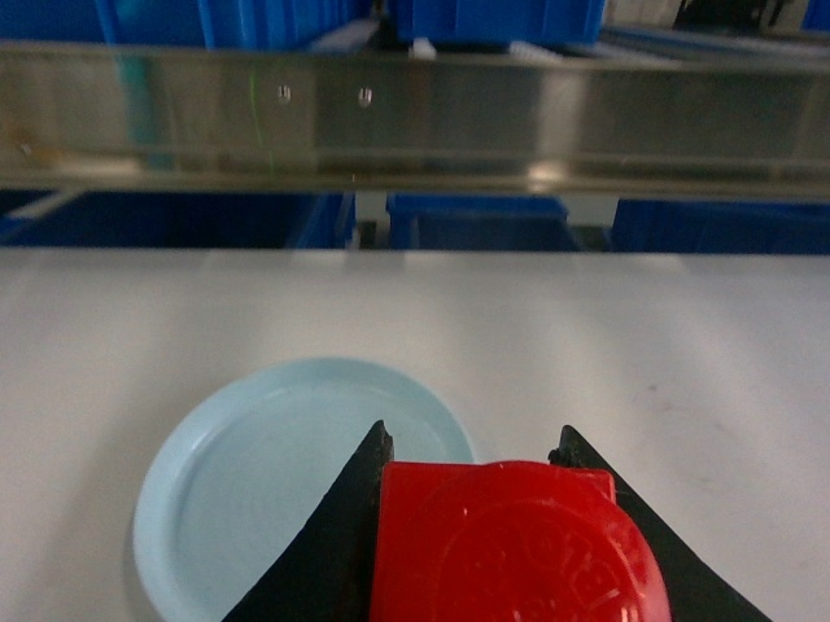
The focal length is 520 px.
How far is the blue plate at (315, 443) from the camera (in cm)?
28.4
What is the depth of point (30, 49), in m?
0.333
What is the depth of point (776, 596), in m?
0.275
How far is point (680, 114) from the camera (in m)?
0.384
